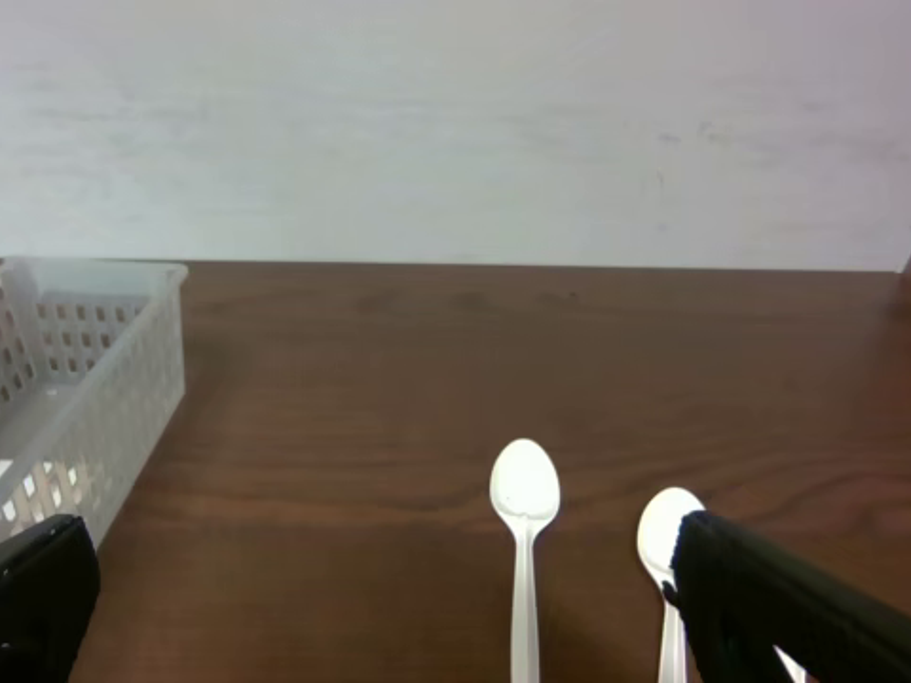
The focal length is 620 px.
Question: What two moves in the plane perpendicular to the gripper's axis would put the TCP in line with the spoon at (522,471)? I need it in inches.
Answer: right by 3.4 in; down by 5.7 in

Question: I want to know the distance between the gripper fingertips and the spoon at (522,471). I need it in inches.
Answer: 10.9 in

